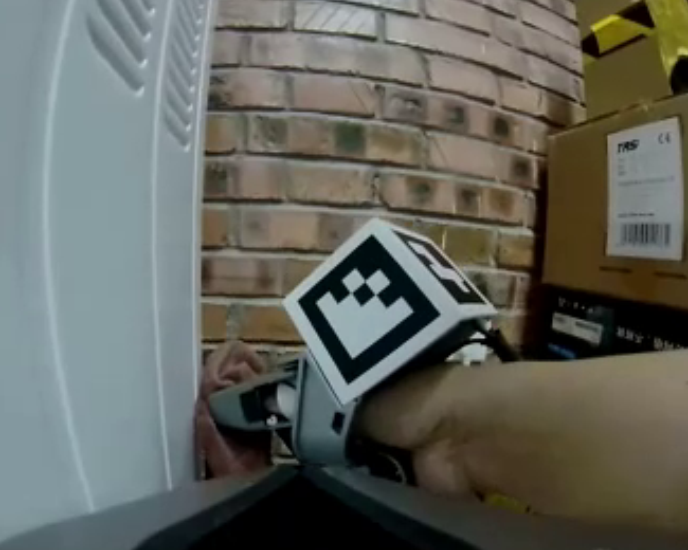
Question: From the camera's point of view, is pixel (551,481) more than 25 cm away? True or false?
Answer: false

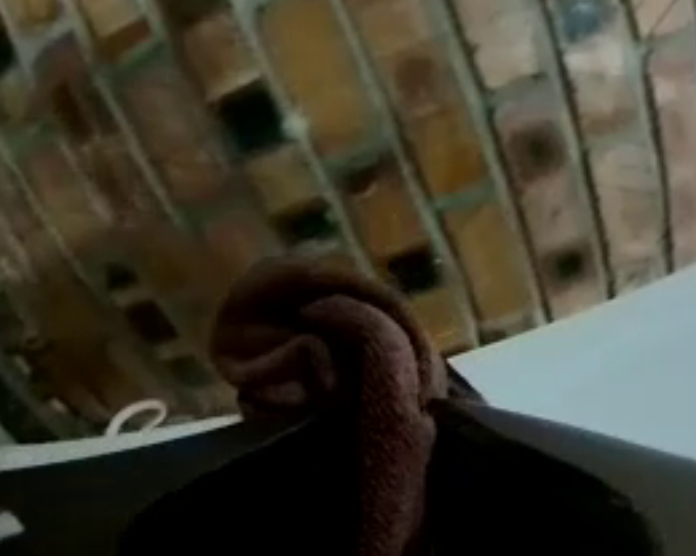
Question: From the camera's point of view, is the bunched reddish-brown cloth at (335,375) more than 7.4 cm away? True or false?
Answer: true

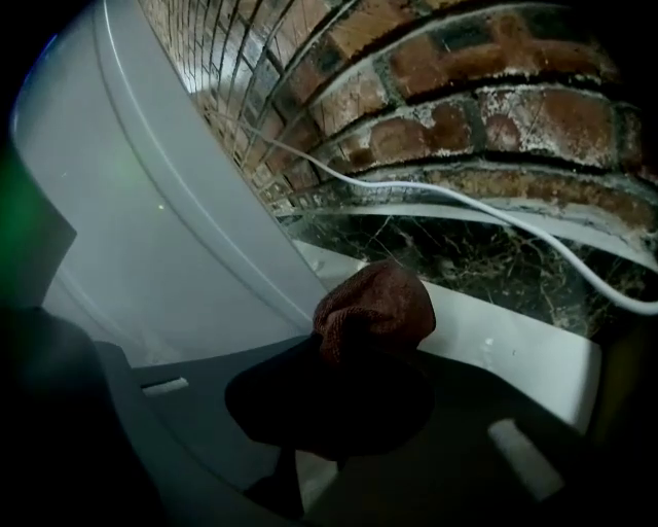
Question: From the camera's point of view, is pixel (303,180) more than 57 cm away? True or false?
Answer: false

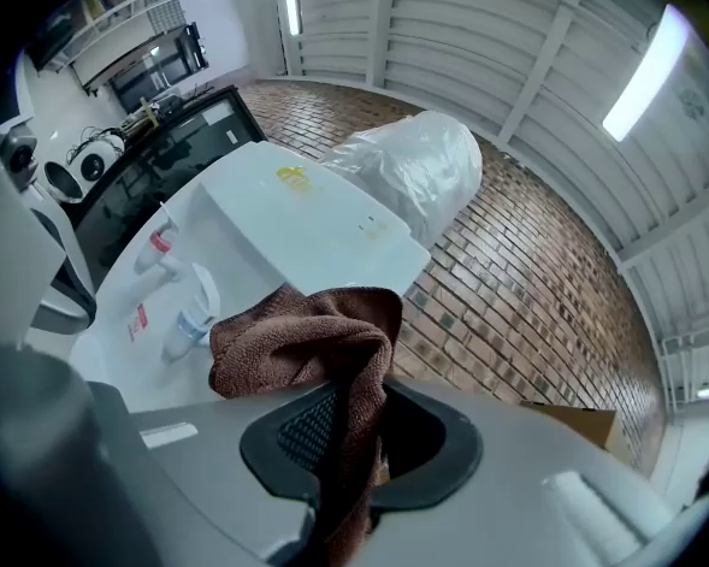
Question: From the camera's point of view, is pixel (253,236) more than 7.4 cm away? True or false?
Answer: true

